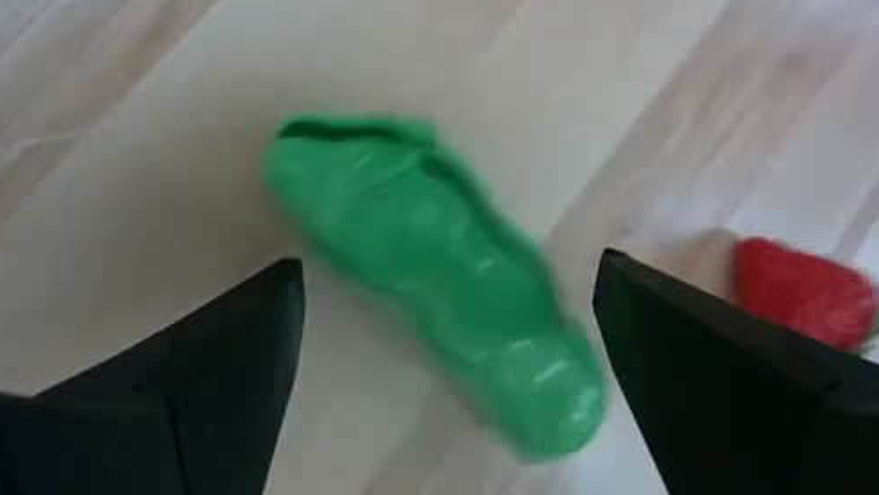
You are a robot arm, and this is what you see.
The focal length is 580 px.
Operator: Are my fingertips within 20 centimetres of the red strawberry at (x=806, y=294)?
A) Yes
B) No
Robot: A
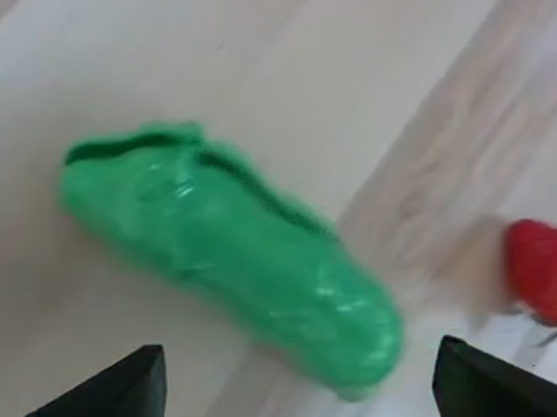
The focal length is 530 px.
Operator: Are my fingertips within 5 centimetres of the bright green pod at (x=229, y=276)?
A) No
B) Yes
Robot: B
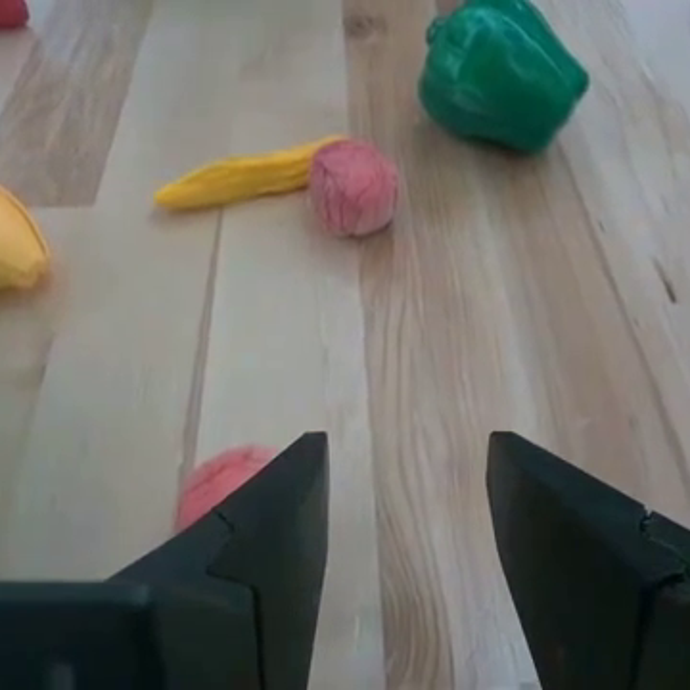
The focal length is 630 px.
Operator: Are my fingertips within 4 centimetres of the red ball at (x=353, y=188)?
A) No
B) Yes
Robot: A
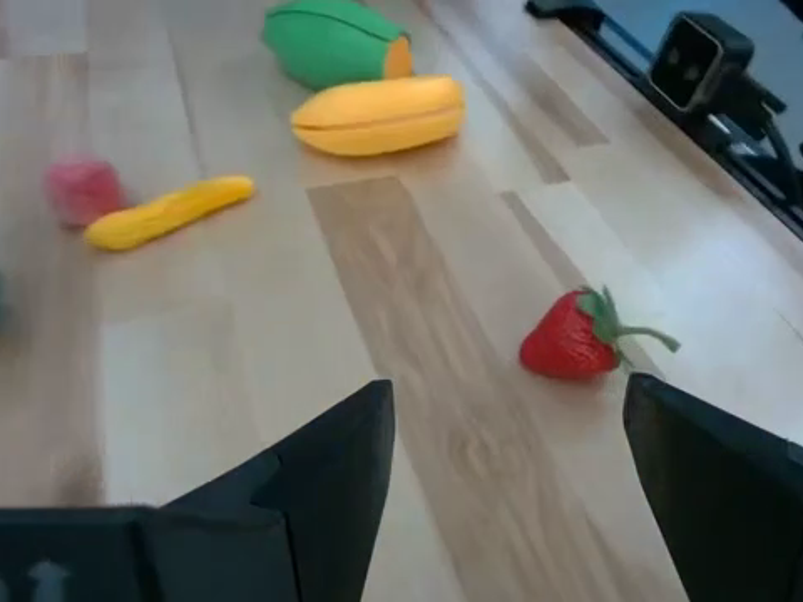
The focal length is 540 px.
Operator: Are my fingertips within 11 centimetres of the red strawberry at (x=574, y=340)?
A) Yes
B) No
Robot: A
